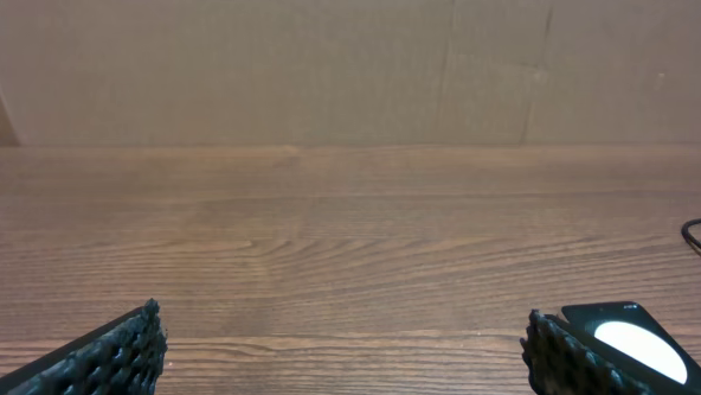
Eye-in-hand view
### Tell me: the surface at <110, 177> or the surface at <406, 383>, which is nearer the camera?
surface at <406, 383>

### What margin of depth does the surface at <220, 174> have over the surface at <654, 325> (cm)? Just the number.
22.7

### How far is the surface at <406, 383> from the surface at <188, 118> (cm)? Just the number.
50.2

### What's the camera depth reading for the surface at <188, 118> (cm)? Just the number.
59.1

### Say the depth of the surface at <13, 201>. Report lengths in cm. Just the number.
46.7

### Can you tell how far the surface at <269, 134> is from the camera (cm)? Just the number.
60.8

